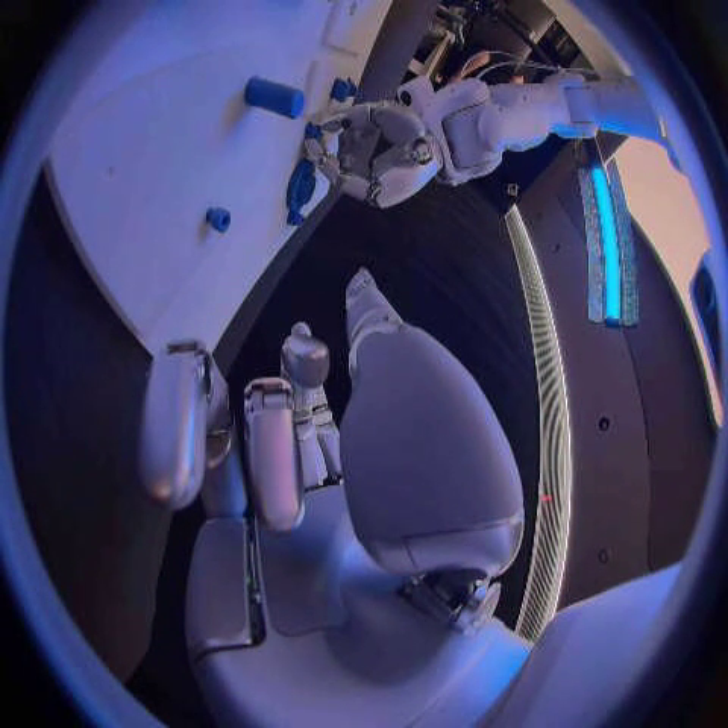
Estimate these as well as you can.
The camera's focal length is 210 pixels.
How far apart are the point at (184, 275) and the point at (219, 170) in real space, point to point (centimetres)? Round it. Just about 7 cm.
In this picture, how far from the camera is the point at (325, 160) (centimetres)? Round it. Maybe 20 cm.
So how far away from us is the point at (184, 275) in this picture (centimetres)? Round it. It's about 12 cm away.
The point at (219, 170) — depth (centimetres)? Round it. Approximately 10 cm.
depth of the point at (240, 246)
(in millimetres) I'd say 183 mm.
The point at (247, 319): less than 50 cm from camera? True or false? true
